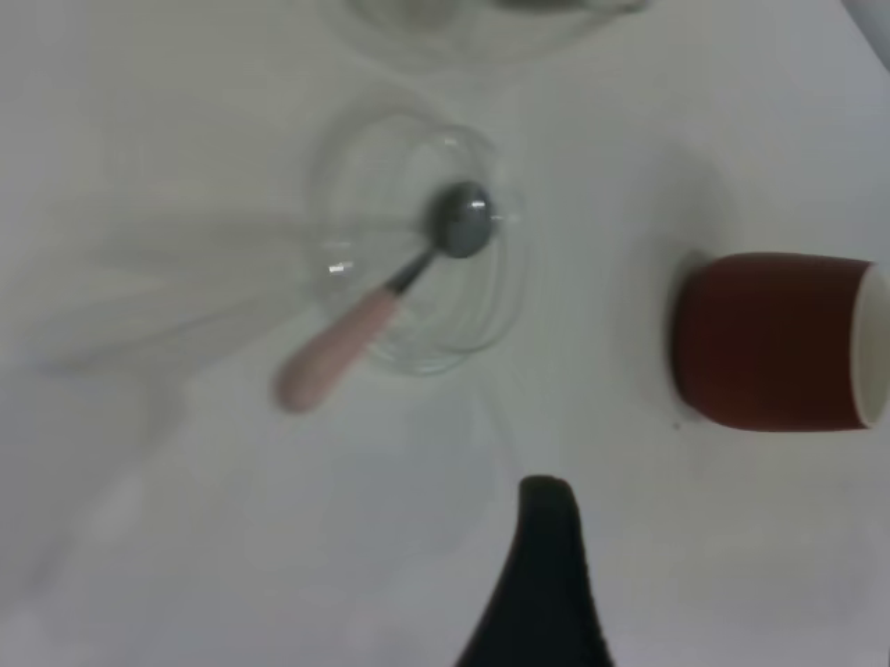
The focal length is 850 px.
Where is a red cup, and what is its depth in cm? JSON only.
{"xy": [780, 346], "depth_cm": 40.0}
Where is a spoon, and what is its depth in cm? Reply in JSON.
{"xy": [459, 221], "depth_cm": 30.6}
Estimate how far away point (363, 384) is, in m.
0.28
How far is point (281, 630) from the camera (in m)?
0.25
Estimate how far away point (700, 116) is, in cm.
45.6
